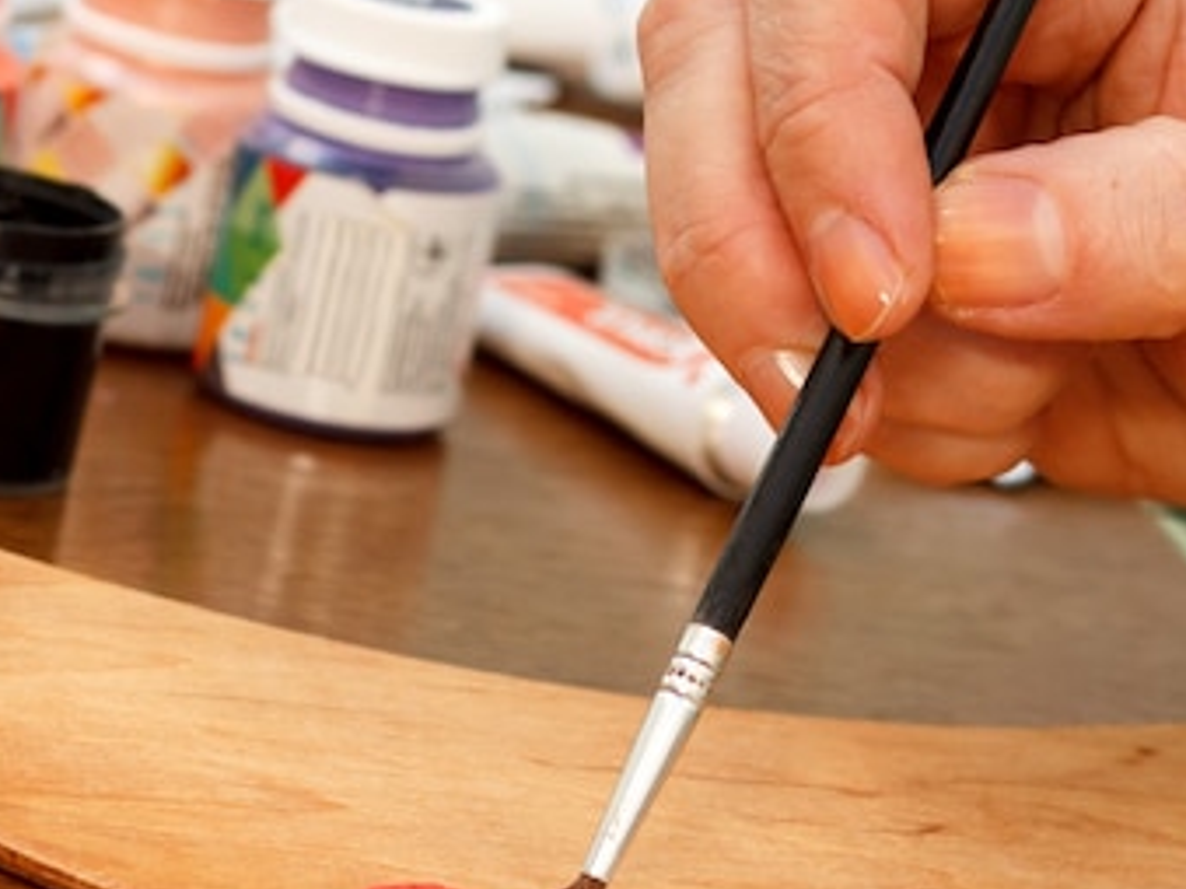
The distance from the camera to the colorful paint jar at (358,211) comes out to 79.2 centimetres.
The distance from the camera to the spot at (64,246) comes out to 73.7 centimetres.
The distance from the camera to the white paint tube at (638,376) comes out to 82.8 centimetres.
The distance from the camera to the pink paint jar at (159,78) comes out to 81.1 centimetres.
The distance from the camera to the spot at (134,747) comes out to 65.2 centimetres.
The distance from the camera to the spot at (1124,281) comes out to 69.0 centimetres.
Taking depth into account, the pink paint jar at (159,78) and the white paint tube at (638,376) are 8.9 centimetres apart.
